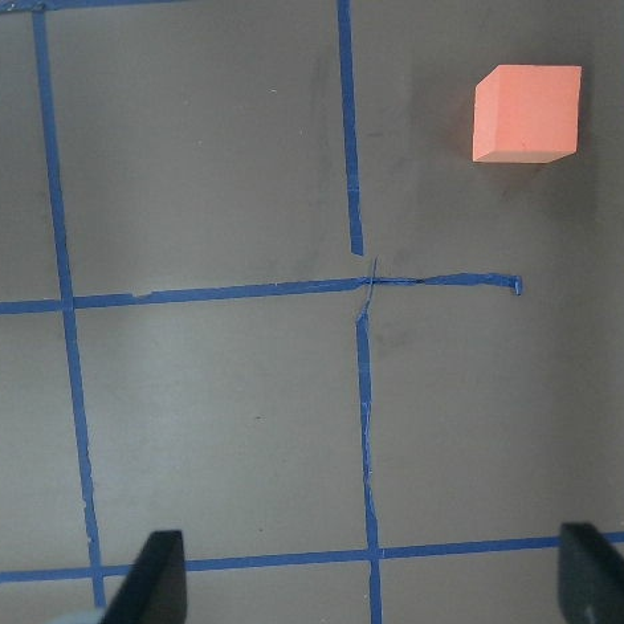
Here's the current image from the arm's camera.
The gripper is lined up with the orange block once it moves 13.3 cm to the right and 17.5 cm up.
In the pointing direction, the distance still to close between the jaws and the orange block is 29.8 cm.
